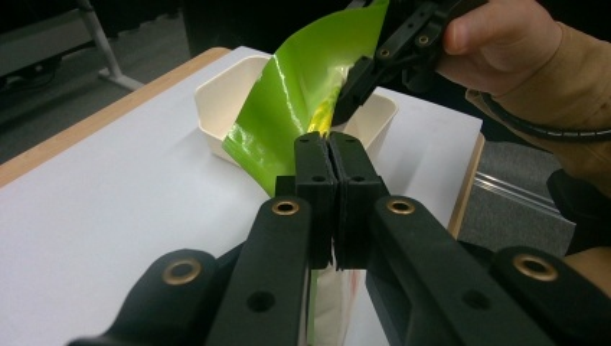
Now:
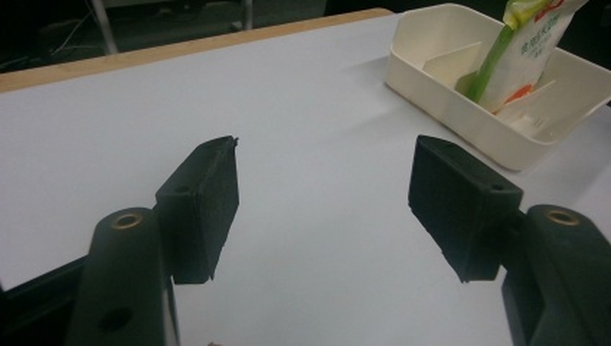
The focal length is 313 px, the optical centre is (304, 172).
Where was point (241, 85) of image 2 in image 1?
[56, 215]
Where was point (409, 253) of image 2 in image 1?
out of view
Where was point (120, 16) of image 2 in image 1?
out of view
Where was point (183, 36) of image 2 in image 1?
[46, 103]
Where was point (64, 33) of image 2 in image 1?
out of view
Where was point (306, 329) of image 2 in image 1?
out of view
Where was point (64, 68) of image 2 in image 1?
out of view
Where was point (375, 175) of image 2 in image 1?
hidden
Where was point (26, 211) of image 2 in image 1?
out of view
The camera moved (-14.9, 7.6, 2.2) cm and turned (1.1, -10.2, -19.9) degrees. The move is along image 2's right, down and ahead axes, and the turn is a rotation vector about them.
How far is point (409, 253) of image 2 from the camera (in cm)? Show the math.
In image 1: out of view, so can't triangulate
Depth ≈ 25.6 cm
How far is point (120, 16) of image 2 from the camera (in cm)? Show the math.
In image 1: out of view, so can't triangulate
Depth ≈ 183.0 cm
